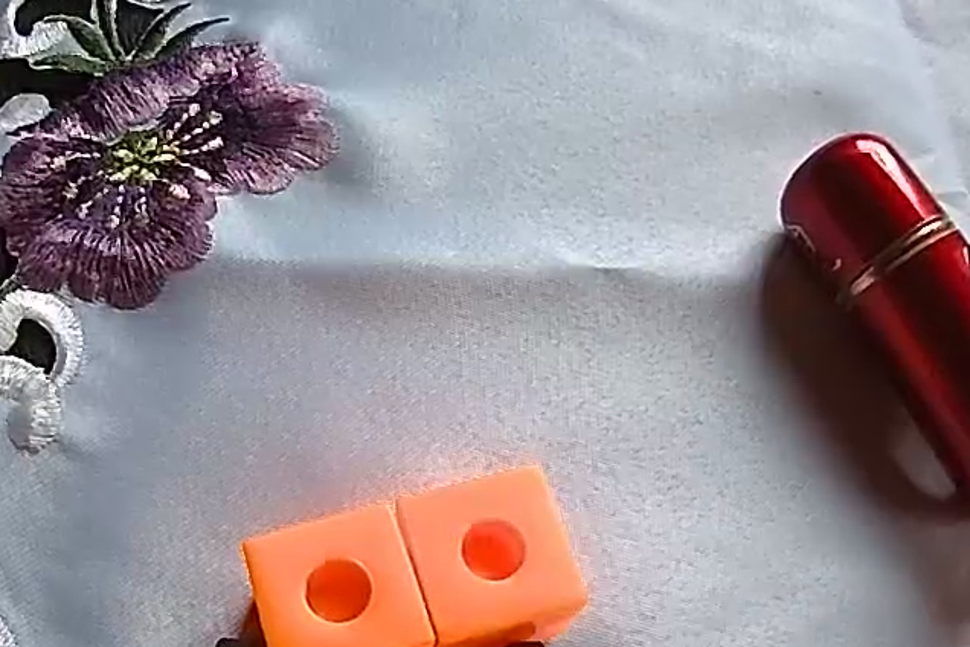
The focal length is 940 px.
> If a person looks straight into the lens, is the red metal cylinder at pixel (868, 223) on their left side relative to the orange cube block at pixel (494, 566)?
yes
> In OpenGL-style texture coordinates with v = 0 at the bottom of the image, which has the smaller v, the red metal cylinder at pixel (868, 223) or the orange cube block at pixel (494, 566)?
the orange cube block
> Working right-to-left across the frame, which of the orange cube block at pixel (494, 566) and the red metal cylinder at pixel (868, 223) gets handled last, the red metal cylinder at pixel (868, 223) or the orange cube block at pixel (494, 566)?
the orange cube block
